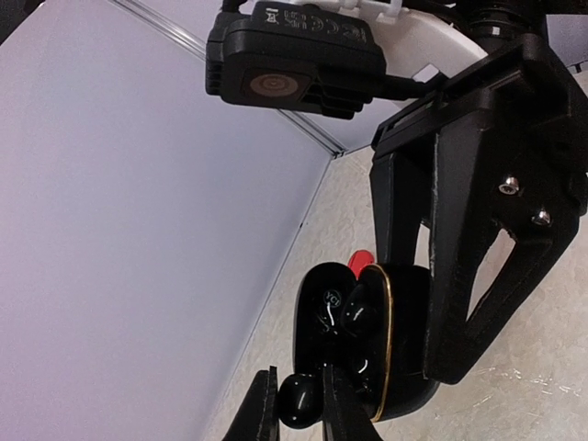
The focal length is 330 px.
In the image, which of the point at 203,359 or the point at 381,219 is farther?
the point at 203,359

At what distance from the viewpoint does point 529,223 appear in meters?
0.090

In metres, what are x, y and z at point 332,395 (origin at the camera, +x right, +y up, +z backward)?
(0.010, -0.045, -0.075)

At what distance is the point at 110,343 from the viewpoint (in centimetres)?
59.2

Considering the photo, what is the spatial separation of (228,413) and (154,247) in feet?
1.308

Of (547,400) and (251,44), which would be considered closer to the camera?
(251,44)

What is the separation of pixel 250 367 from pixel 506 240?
1.812ft

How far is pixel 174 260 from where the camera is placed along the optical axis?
687 mm

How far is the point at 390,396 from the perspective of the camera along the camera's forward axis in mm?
86

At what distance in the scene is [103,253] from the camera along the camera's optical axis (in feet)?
1.996

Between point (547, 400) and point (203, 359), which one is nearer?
point (547, 400)

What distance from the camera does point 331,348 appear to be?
104 millimetres

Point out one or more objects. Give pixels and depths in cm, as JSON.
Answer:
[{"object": "open black charging case", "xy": [404, 349], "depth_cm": 8.8}]

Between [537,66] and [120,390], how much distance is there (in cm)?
80.9

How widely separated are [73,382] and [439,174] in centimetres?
78.0

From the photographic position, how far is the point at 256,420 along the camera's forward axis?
65 millimetres

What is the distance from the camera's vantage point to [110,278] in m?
0.610

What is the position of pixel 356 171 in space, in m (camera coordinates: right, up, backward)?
(0.141, 0.113, -0.724)
